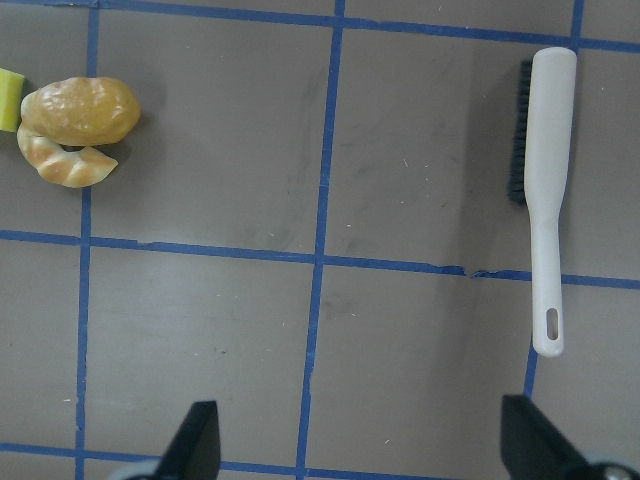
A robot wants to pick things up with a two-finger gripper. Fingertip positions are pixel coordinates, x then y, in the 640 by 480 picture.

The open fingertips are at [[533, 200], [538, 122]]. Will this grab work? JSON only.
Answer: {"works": false, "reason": "too_narrow"}

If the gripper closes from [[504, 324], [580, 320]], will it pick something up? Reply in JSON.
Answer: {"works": false, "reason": "off_balance"}

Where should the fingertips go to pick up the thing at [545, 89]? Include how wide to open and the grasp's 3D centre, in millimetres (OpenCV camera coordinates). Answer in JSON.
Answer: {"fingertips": [[497, 202], [570, 201]], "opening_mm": 70, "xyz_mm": [204, -38, 446]}

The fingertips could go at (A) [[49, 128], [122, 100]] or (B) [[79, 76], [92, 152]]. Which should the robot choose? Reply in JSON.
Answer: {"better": "B", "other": "too_narrow"}

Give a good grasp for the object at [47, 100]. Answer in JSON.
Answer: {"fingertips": [[76, 71], [91, 157]]}

